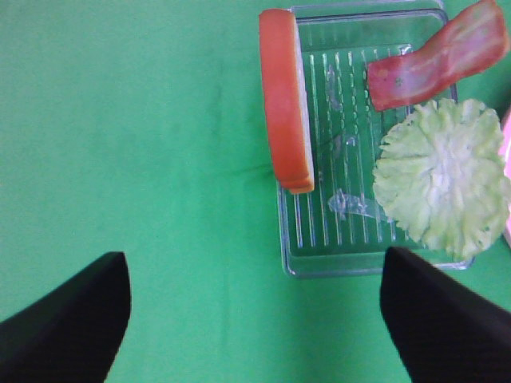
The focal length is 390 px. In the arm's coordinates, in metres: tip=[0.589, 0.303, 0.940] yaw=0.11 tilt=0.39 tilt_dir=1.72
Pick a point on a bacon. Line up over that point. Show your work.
Bacon: at (471, 43)
Going straight down, the gripper lands at: (252, 217)
Offset right in the picture ≈ 0.144 m
Offset up in the picture ≈ 0.124 m
Picture right, in the arm's axes = (cos(yaw), sin(yaw)) = (cos(0.11), sin(0.11)) = (0.994, 0.110)
Picture up, in the arm's axes = (-sin(yaw), cos(yaw)) = (-0.110, 0.994)
Move = offset right × picture right + offset up × picture up = 0.144 × (0.994, 0.110) + 0.124 × (-0.110, 0.994) = (0.129, 0.139) m
Target = tip + move = (0.589, 0.303) + (0.129, 0.139) = (0.718, 0.442) m
Length of the move = √(0.129² + 0.139²) = 0.190 m
Lined up before the move (within 0.02 m)? 0.190 ≥ 0.02, so no
